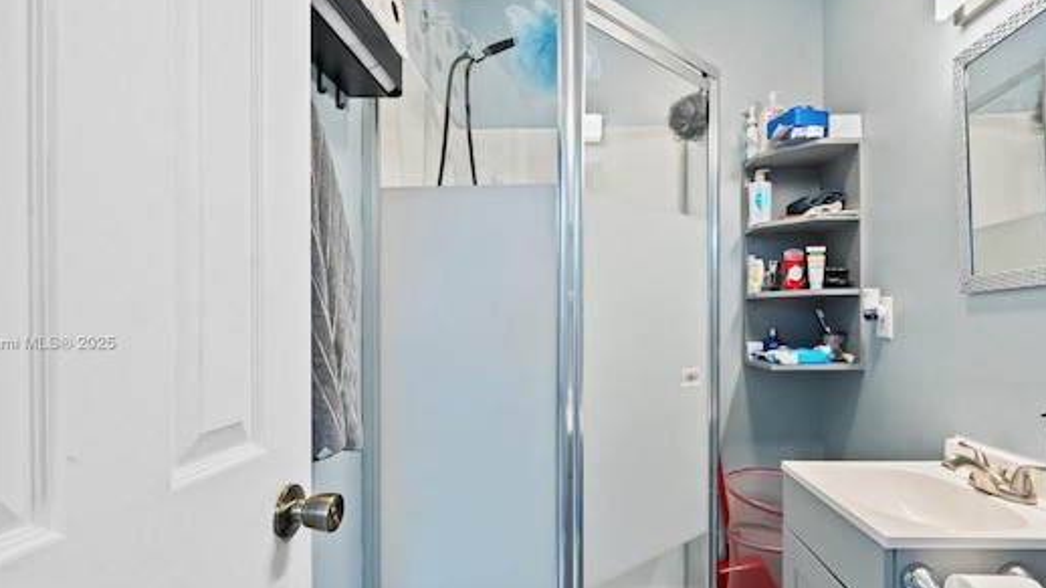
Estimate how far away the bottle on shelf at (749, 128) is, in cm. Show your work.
Edges: (750, 104), (750, 159)
Physical size: about 20.7 cm
Apparent size = 159 - 104 = 55 px
Focal length: about 580 px
Depth = focal length * physical size / apparent size = 580 * 20.7 / 55 = 218.3 cm
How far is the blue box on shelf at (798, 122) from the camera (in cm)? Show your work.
Edges: (766, 127), (829, 120)
Physical size: about 21.7 cm
Apparent size = sqrt((829 - 766)^2 + (127 - 120)^2) = 63 px
Depth = focal length * physical size / apparent size = 580 * 21.7 / 63 = 199.8 cm
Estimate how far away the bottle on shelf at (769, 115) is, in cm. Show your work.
Edges: (778, 93), (761, 144)
Physical size: about 19.9 cm
Apparent size = sqrt((778 - 761)^2 + (144 - 93)^2) = 54 px
Depth = focal length * physical size / apparent size = 580 * 19.9 / 54 = 213.7 cm
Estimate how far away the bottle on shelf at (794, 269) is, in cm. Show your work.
Edges: (793, 248), (793, 290)
Physical size: about 15.3 cm
Apparent size = 290 - 248 = 42 px
Depth = focal length * physical size / apparent size = 580 * 15.3 / 42 = 211.3 cm
